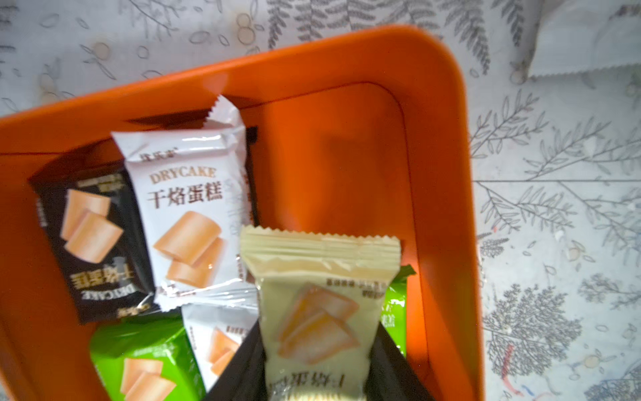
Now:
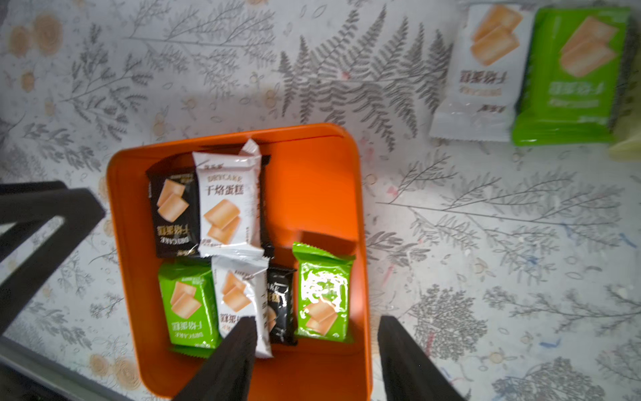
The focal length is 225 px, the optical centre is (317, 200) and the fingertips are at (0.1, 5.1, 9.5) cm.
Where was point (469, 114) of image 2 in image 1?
[595, 24]
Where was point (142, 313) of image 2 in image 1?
out of view
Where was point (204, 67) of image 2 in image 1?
out of view
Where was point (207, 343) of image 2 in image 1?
out of view
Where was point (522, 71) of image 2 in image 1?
out of view
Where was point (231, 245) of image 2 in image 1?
[213, 287]
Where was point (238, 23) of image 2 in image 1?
out of view
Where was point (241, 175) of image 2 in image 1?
[214, 164]
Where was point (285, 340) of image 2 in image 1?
out of view
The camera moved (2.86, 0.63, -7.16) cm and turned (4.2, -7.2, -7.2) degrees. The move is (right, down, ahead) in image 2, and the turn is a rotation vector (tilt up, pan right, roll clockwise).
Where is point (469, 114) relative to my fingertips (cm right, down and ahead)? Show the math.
Match in image 1: (595, 24)
Lens distortion: small
With the camera's turn undone = (595, 24) rotated by (-4.2, 7.2, 7.2) degrees = (684, 61)
Parallax in x = 684 - 469 = 215 px
Pixels from centre = 684 - 317 = 367 px
Depth = (focal length · move right - pixels from centre · move ahead) / parallax = (225 · 2.86 - 367 · (-7.16)) / 215 = (643.5 - (-2627.72)) / 215 = 3271.22 / 215 = 15.2 cm
Right of the camera ≈ 10.3 cm
Down from the camera ≈ -5.4 cm
Offset = (right, down, depth) - fingertips = (10.3, -5.4, 15.2) - (0.1, 5.1, 9.5) = (10.2, -10.5, 5.7) cm
Would the fingertips close on that exact spot? no
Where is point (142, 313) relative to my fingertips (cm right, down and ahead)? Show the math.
Match in image 1: out of view, so can't triangulate
Depth by eye ≈ 18.5 cm
Right of the camera ≈ -14.5 cm
Down from the camera ≈ 8.7 cm
Offset = (right, down, depth) - fingertips = (-14.5, 8.7, 18.5) - (0.1, 5.1, 9.5) = (-14.6, 3.6, 9.0) cm
Would the fingertips close on that exact spot? no
